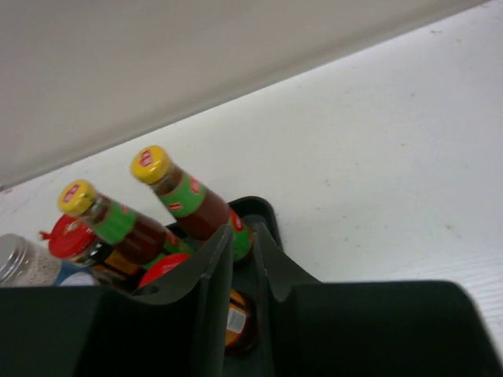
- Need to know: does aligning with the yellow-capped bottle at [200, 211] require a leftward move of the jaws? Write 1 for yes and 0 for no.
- 1
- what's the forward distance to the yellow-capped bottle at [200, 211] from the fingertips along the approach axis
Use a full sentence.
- Ignoring sideways offset, the yellow-capped bottle at [200, 211] is ahead of the fingertips along the approach axis by 9.3cm.
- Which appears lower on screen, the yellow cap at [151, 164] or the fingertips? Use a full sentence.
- In the image, the fingertips appear lower than the yellow cap at [151, 164].
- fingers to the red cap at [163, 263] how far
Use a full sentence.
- The red cap at [163, 263] is located 12.1cm from the end effector's fingertips.
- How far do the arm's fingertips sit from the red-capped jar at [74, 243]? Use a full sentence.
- Measured at the fingertips, my distance to the red-capped jar at [74, 243] is 24.8cm.
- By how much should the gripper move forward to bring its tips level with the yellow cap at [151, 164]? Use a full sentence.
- Along where the gripper points, the separation between its tips and the yellow cap at [151, 164] is 9.6cm.
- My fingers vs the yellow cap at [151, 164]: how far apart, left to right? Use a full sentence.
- The horizontal offset in the image from the tool tip to the yellow cap at [151, 164] is 7.6cm left.
